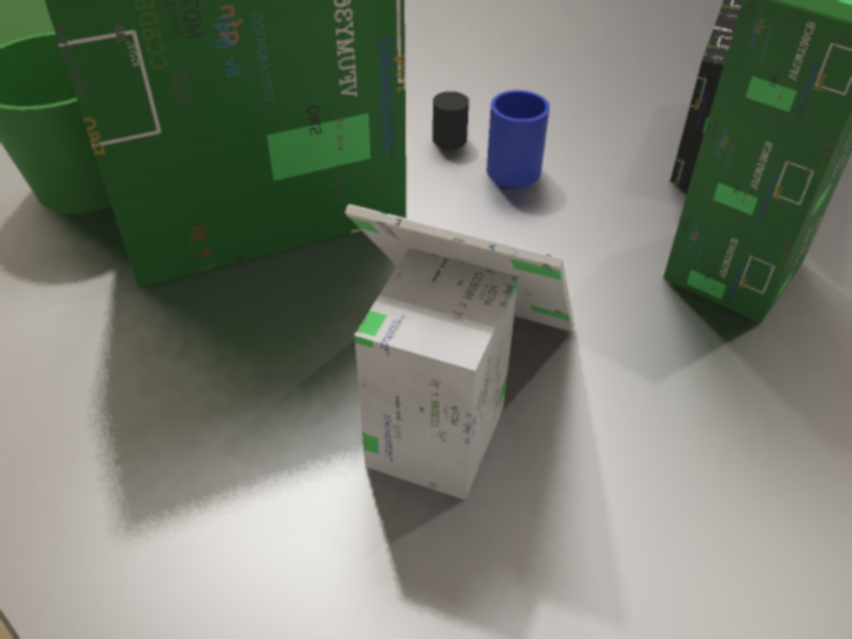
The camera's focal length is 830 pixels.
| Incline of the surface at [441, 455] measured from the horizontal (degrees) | 90 |
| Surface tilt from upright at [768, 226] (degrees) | 0 |
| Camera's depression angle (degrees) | 45 |
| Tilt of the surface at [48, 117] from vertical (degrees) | 9 |
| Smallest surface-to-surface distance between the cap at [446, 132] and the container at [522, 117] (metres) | 0.024 |
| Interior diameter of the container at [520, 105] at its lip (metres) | 0.031 |
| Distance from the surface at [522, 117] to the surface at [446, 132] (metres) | 0.050 |
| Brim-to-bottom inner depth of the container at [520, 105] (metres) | 0.044 |
